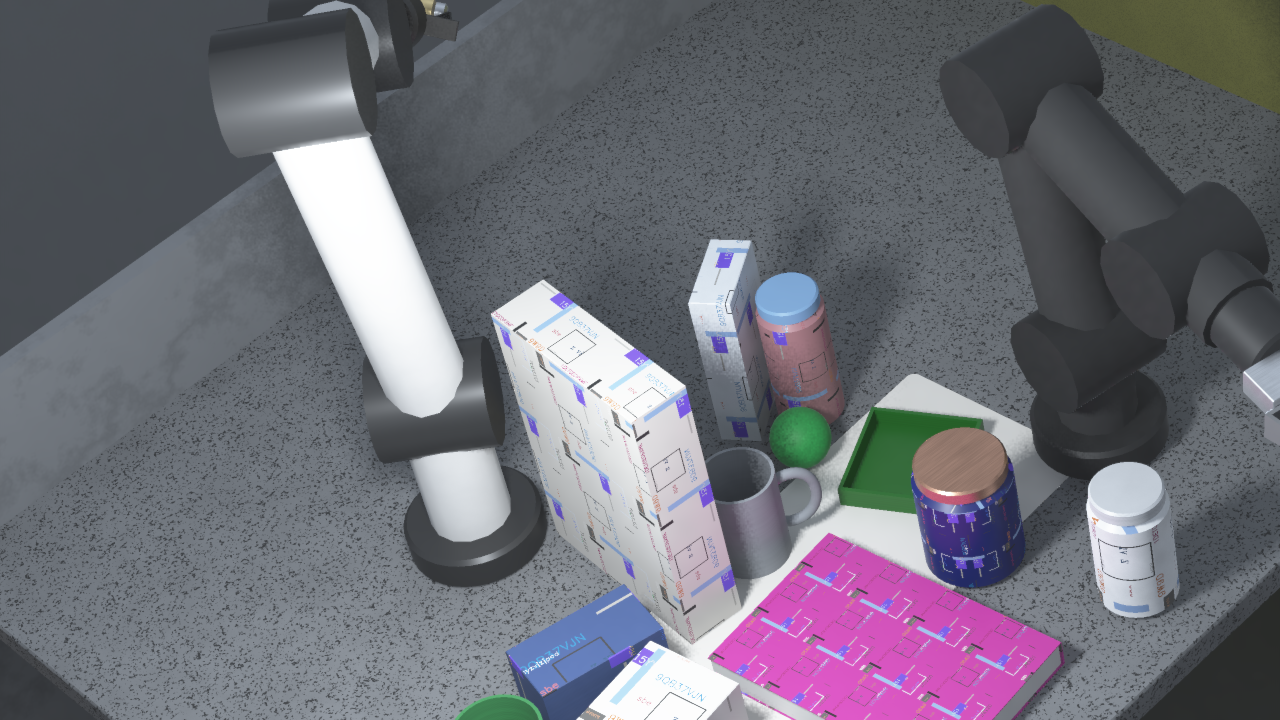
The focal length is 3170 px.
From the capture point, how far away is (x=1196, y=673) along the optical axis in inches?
135.47

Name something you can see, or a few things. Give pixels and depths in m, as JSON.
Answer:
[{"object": "jar", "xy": [967, 507], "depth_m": 2.681}]

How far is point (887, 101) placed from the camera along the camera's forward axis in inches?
128.45

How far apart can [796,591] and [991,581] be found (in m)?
0.169

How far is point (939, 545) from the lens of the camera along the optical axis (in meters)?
2.722

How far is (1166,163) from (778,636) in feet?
2.310

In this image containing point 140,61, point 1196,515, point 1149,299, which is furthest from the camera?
point 140,61

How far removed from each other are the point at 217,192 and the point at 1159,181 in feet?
6.842

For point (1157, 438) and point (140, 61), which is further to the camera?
point (140, 61)

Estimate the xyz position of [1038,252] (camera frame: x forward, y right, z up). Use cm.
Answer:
(269.4, 33.9, 9.1)

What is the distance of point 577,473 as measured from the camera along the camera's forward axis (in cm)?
276.1

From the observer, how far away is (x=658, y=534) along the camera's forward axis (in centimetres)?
267.8

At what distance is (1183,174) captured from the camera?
3.092 m

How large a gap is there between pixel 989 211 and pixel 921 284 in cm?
11.8

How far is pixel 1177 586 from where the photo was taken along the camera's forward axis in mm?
2689

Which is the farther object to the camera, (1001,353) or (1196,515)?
(1001,353)

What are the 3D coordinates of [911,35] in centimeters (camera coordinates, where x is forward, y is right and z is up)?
(333.5, 28.6, 34.1)

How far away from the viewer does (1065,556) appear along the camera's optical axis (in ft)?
9.049
